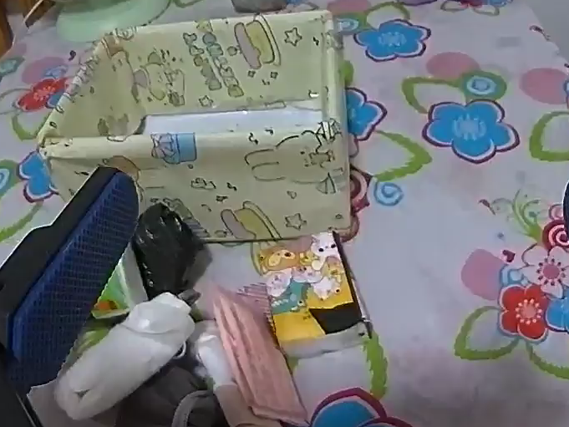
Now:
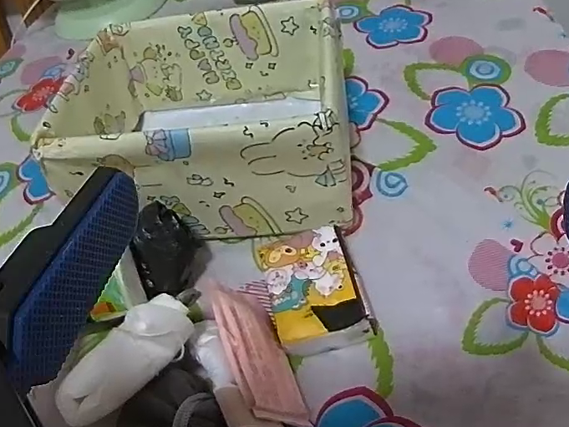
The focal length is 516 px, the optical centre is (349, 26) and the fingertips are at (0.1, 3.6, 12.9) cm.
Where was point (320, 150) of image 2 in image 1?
[322, 158]
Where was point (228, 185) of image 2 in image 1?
[230, 189]
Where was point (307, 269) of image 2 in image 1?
[305, 273]
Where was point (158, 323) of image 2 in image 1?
[160, 321]
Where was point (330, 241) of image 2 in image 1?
[328, 247]
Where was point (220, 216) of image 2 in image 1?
[221, 220]
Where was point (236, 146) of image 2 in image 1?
[241, 152]
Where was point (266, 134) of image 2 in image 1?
[271, 141]
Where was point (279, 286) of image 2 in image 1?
[278, 288]
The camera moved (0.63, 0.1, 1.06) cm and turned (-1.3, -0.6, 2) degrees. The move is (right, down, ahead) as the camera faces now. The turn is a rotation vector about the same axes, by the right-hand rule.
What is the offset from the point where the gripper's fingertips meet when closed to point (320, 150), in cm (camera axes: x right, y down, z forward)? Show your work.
In image 1: (322, 158)
Lens distortion: small
Corrected for the turn = (322, 158) rotated by (1.3, 0.6, -2) degrees = (332, 146)
Parallax in x = 332 − 320 = 12 px
Pixels from centre = 332 − 349 = -17 px
Depth = (focal length × move right − pixels from centre × move ahead) ÷ parallax = (516 × 0.63 − (-17) × 1.06) ÷ 12 = (325.08 − (-18.02)) ÷ 12 = 343.1 ÷ 12 = 28.6 cm
Right of the camera ≈ -1.6 cm
Down from the camera ≈ 7.1 cm
Offset = (right, down, depth) − fingertips = (-1.6, 7.1, 28.6) − (0.1, 3.6, 12.9) = (-1.7, 3.5, 15.7) cm
Between the fingers? no
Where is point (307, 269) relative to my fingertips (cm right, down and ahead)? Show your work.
In image 1: (305, 273)
Lens distortion: too large to triangulate
Estimated depth ≈ 27.1 cm
Right of the camera ≈ -2.4 cm
Down from the camera ≈ 13.9 cm
Offset = (right, down, depth) − fingertips = (-2.4, 13.9, 27.1) − (0.1, 3.6, 12.9) = (-2.5, 10.3, 14.2) cm
Between the fingers? no
